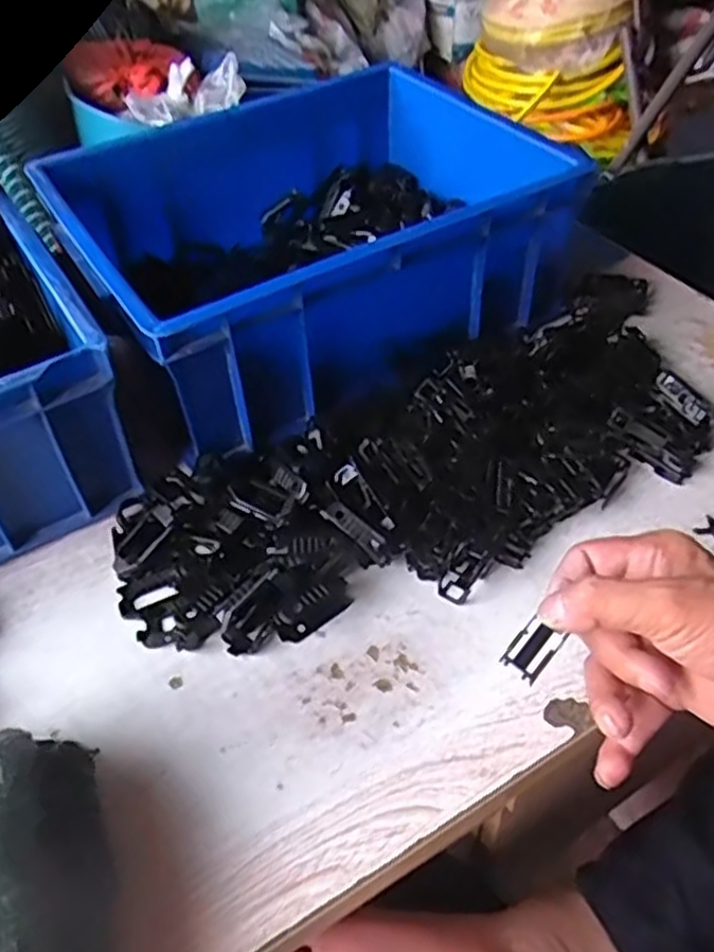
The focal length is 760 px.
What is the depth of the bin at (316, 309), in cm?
59.5
